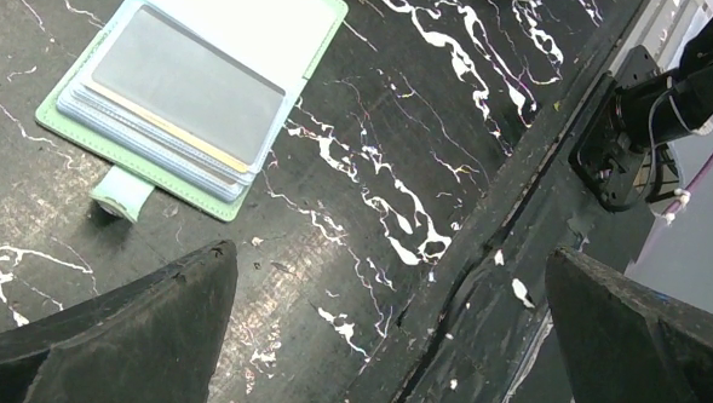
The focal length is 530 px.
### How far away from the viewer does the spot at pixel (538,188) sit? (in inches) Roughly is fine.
16

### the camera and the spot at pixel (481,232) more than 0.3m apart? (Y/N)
Y

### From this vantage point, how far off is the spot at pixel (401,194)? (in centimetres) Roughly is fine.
35

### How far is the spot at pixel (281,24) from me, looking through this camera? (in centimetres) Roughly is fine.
31

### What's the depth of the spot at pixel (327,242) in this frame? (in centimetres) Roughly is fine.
31

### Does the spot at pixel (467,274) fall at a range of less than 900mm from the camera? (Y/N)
Y

